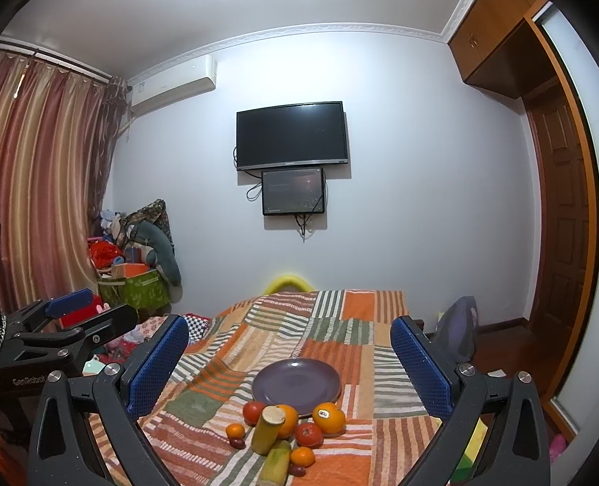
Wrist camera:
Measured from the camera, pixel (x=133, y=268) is 1.37 m away.
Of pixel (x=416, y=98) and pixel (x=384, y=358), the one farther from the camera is pixel (x=416, y=98).
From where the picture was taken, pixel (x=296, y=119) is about 1.43 m away.
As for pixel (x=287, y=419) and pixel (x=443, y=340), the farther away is pixel (x=443, y=340).
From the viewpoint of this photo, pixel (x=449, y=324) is 1.29 m away.
